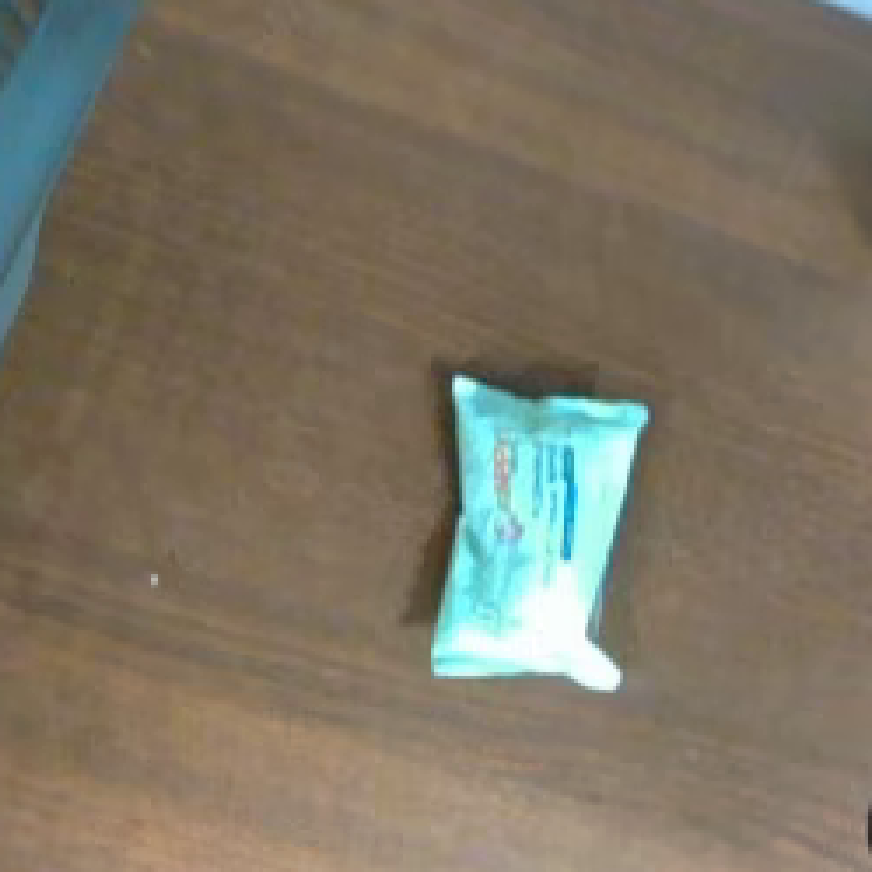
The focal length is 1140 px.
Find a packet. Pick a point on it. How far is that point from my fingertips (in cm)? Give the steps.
Where the fingertips would meet: pixel (310, 791), depth ≈ 9.5 cm
Packet: pixel (548, 450), depth ≈ 49.1 cm
Forward = object depth - fingertip depth = 49.1 - 9.5 = 39.6 cm
Right of the fingertips ≈ 9.9 cm
Down from the fingertips ≈ -0.8 cm
Total distance = √(forward² + right² + down²) = √(39.6² + 9.9² + (-0.8)²) = 40.8 cm
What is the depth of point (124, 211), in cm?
50.6
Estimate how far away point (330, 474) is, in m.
0.498
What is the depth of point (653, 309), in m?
0.543
